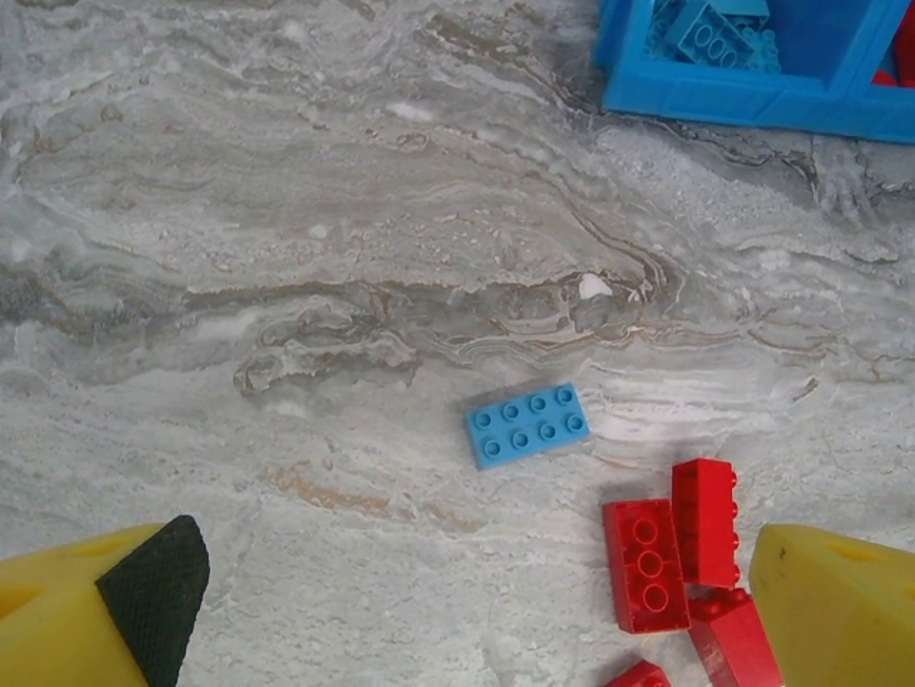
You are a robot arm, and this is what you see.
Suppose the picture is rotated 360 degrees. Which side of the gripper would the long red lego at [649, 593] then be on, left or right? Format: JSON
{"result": "right"}

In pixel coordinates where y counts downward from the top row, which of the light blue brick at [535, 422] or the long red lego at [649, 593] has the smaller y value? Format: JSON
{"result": "the light blue brick"}

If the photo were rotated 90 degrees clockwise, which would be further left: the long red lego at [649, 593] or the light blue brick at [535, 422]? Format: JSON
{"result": "the long red lego"}

